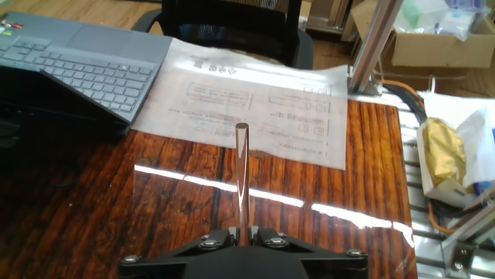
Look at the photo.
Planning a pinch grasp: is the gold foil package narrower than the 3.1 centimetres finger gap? no
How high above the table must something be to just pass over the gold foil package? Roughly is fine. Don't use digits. six centimetres
